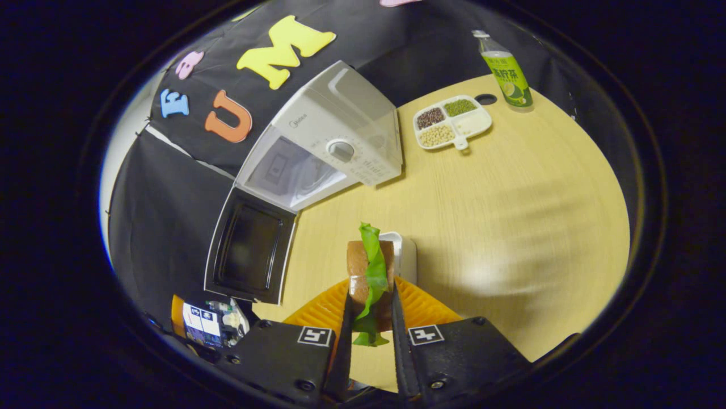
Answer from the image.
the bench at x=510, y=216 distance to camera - 18cm
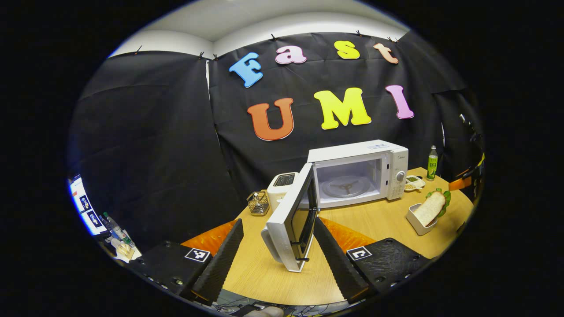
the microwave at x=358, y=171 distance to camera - 66cm
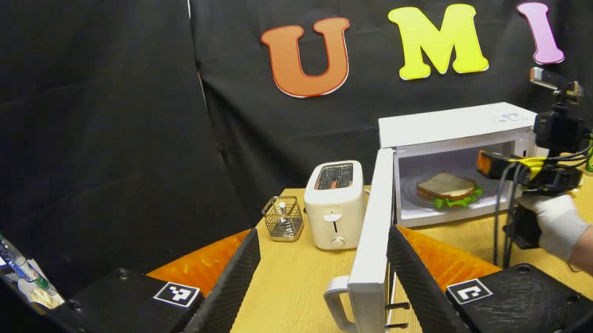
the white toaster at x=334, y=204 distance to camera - 47cm
